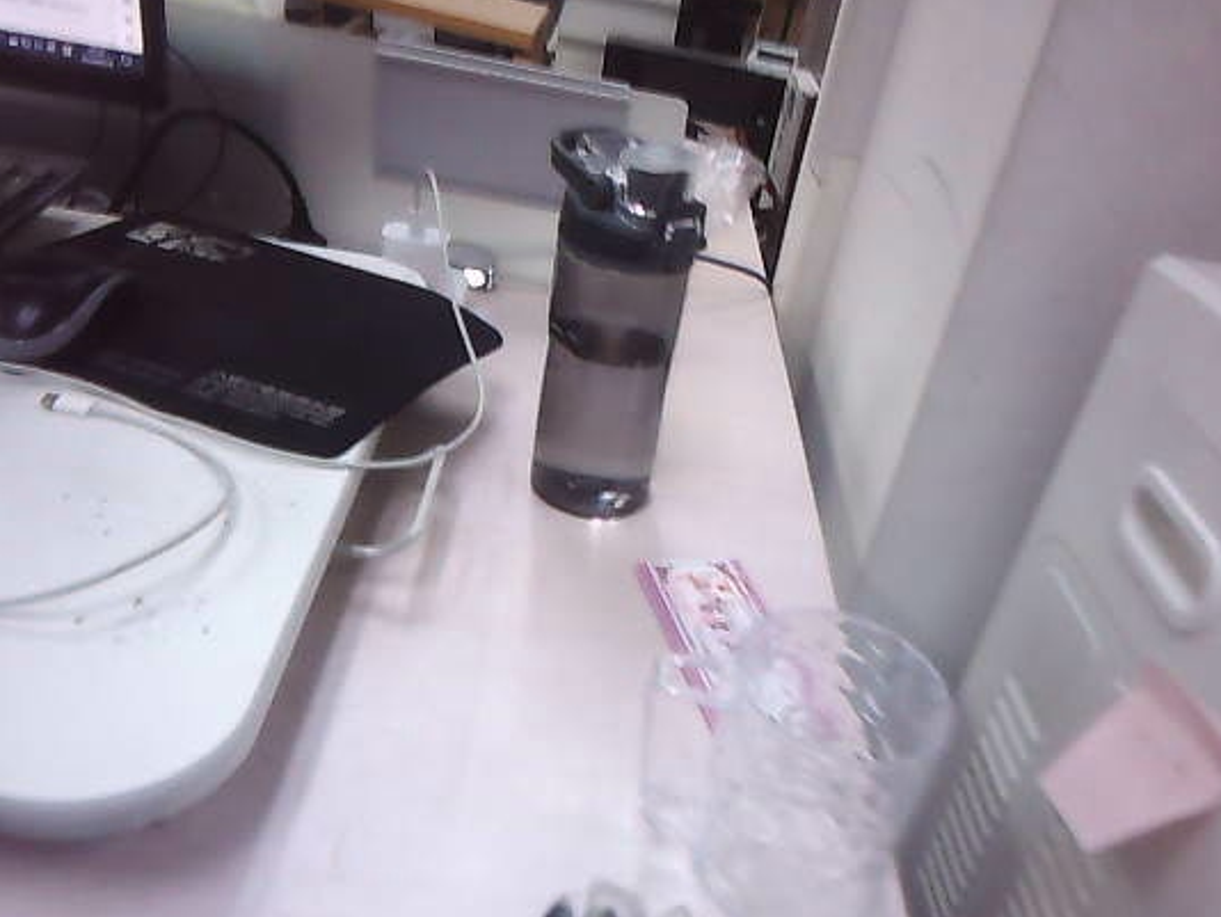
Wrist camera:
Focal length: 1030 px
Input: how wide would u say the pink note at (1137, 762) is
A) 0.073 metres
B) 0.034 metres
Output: A)
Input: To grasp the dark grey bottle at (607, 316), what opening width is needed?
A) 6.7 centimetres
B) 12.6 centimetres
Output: A)
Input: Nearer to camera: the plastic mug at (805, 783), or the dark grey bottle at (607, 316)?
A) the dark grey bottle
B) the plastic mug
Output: B)
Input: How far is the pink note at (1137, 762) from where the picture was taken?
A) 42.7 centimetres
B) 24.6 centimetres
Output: A)
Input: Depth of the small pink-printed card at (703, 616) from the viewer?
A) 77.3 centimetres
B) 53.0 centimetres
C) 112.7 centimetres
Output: B)
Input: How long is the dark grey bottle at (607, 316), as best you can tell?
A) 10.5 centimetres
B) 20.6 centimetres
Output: B)
